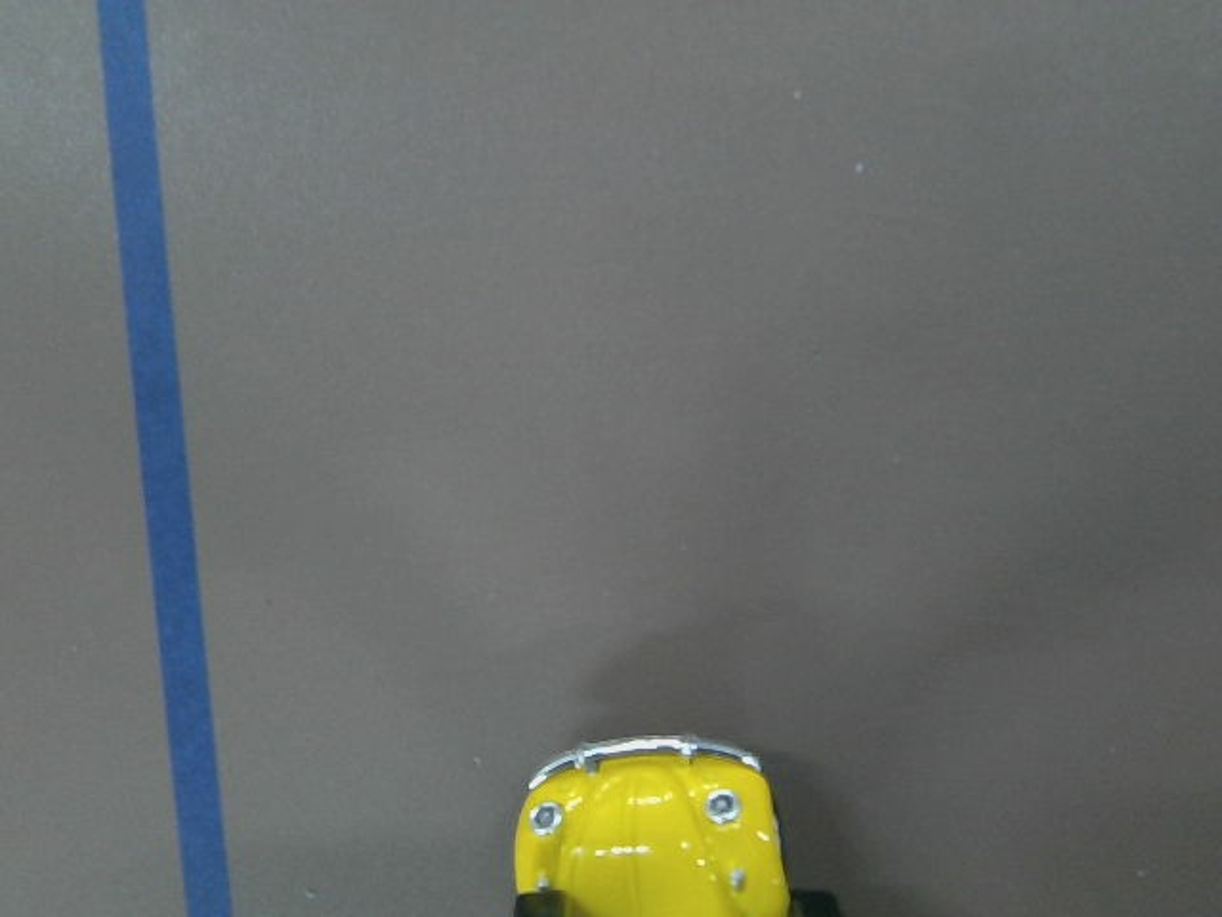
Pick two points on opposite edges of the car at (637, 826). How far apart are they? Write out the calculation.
Real size ≈ 4.3 cm
Edges: (518, 826), (778, 826)
Apparent size = 778 − 518 = 260 px
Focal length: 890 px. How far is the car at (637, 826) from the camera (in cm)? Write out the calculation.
Depth = focal length × real size / apparent size = 890 × 4.3 / 260 = 14.7 cm
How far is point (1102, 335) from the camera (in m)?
0.163
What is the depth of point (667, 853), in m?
0.140
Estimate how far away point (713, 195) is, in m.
0.168
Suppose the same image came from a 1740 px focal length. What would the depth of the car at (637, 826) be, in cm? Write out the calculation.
Depth = focal length × real size / apparent size = 1740 × 4.3 / 260 = 28.8 cm
